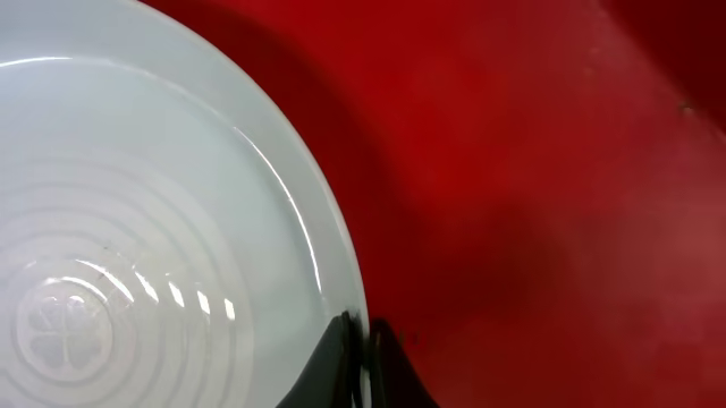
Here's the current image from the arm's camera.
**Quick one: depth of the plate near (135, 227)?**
0.109 m

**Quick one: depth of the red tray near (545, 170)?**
0.102 m

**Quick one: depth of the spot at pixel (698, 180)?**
0.100 m

